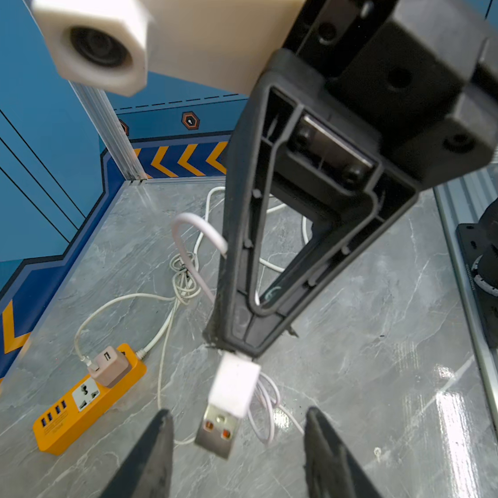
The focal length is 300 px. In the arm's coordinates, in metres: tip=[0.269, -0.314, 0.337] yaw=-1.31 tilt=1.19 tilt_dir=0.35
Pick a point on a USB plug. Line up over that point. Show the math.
USB plug: pixel (232, 385)
Going straight down, the gripper lands at: (241, 423)
Gap right in the picture ≈ -0.003 m
Gap up in the picture ≈ 0.010 m
Picture right, in the arm's axes = (cos(yaw), sin(yaw)) = (cos(-1.31), sin(-1.31)) = (0.258, -0.966)
Picture up, in the arm's axes = (-sin(yaw), cos(yaw)) = (0.966, 0.258)
Move = gap right · picture right + gap up · picture up = -0.003 · (0.258, -0.966) + 0.010 · (0.966, 0.258) = (0.009, 0.005) m
Target = tip + move = (0.269, -0.314) + (0.009, 0.005) = (0.278, -0.309) m
Distance to move = √(0.009² + 0.005²) = 0.010 m
Already lined up (within 0.02 m)? 0.010 < 0.02, so yes
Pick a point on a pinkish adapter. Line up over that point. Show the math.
Pinkish adapter: pixel (107, 364)
Going straight down, the gripper lands at: (241, 423)
Gap right in the picture ≈ -0.239 m
Gap up in the picture ≈ 0.133 m
Picture right, in the arm's axes = (cos(yaw), sin(yaw)) = (cos(-1.31), sin(-1.31)) = (0.258, -0.966)
Picture up, in the arm's axes = (-sin(yaw), cos(yaw)) = (0.966, 0.258)
Move = gap right · picture right + gap up · picture up = -0.239 · (0.258, -0.966) + 0.133 · (0.966, 0.258) = (0.067, 0.265) m
Target = tip + move = (0.269, -0.314) + (0.067, 0.265) = (0.336, -0.049) m
Distance to move = √(0.067² + 0.265²) = 0.273 m
Already lined up (within 0.02 m)? 0.273 ≥ 0.02, so no
